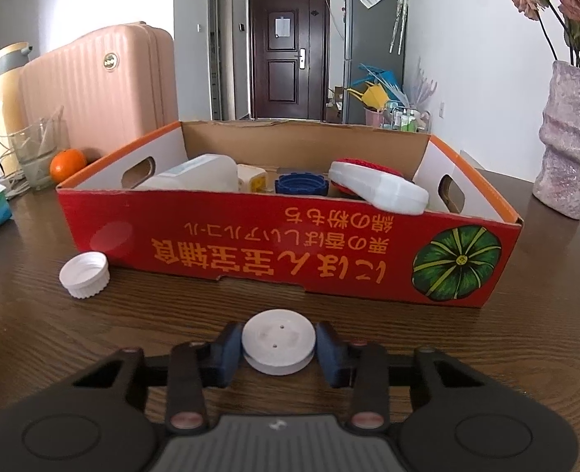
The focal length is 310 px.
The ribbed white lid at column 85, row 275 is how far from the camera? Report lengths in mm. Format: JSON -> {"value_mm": 188}
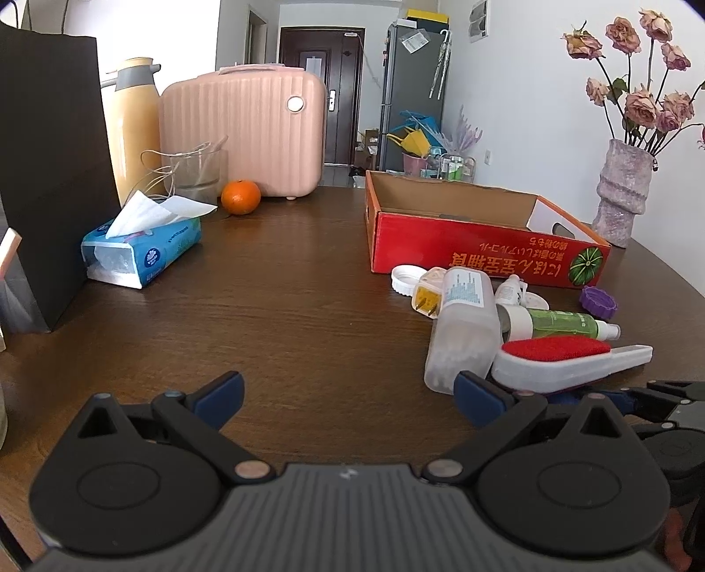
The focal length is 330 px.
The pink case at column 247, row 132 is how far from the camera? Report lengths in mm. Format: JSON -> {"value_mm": 489}
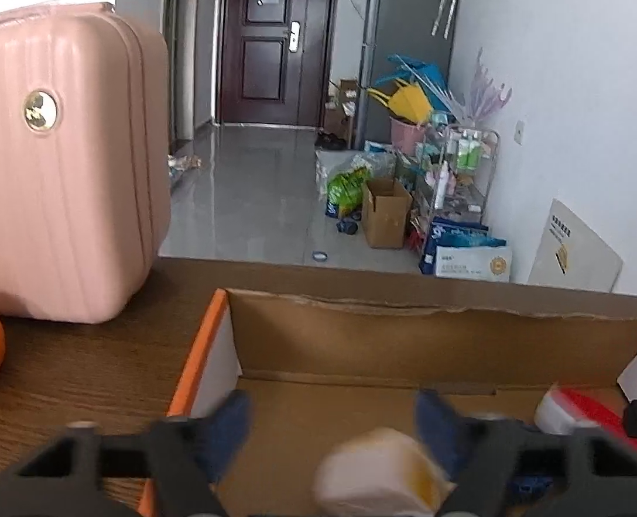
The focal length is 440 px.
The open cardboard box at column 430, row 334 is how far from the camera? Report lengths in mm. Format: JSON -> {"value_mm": 269}
